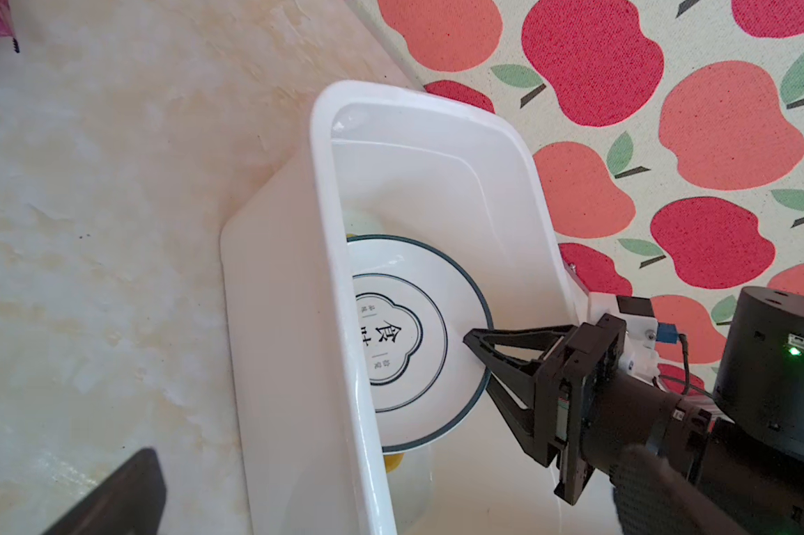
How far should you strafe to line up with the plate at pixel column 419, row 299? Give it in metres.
right 0.019 m

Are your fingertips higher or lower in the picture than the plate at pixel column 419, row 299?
lower

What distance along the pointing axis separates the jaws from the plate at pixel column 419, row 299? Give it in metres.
~0.224 m

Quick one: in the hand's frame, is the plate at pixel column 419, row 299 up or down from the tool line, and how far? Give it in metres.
down 0.134 m

